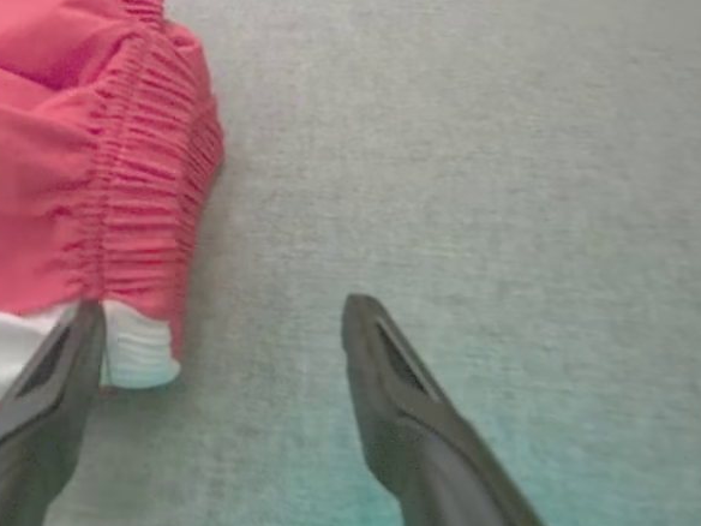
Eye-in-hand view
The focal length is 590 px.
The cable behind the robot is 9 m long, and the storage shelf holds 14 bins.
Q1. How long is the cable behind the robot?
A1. 9 m

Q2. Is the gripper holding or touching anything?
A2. The left finger seems to be at the edge of the garment and may be touching it, but nothing is clearly gripped.

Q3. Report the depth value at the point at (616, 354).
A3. 14.5 cm

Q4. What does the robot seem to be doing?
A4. It seems to be handling a piece of clothing, perhaps to pick it up or fold it.

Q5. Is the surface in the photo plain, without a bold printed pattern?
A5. Yes, the surface is a plain greyish colour.

